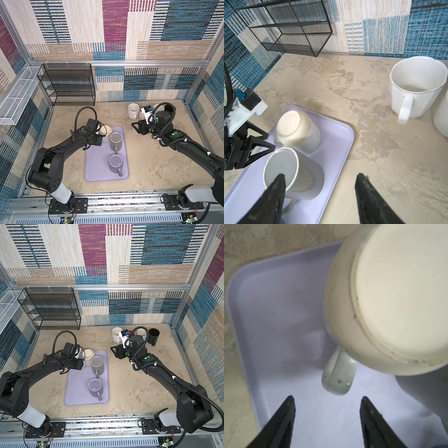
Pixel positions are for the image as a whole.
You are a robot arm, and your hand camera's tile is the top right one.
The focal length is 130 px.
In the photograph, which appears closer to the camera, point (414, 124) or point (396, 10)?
point (414, 124)

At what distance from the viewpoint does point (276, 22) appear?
22.59 inches

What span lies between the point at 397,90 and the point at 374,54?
0.297 m

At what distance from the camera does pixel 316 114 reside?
38.6cm

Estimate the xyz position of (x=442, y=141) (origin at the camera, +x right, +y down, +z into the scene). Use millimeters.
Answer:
(210, 55, 281)

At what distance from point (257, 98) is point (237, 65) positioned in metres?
0.503

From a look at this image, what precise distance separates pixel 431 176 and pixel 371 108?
0.580 feet

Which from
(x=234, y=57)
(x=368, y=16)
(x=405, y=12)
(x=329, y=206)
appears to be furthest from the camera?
(x=234, y=57)

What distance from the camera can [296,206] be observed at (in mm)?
279

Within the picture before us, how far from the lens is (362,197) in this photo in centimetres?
8.4

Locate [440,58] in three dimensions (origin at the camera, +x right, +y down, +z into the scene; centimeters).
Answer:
(29.8, -14.6, 40.4)

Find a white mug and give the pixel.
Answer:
(415,87)

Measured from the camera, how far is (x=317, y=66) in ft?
1.735

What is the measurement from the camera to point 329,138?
1.131 feet

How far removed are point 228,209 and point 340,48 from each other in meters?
0.634

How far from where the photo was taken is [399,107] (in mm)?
275

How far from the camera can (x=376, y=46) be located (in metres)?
0.463

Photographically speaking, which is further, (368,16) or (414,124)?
(368,16)
